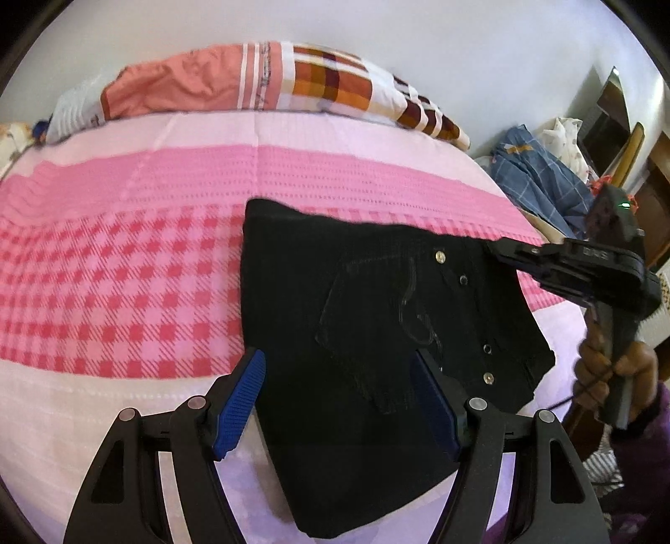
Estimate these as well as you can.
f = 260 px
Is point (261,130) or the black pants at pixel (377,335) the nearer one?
The black pants at pixel (377,335)
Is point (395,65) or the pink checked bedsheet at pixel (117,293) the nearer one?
The pink checked bedsheet at pixel (117,293)
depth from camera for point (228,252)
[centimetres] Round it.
Roughly 20 centimetres
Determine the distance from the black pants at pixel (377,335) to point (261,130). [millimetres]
Roughly 346 millimetres
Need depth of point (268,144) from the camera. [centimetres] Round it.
Roughly 31 centimetres
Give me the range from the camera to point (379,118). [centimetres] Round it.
Roughly 48 centimetres
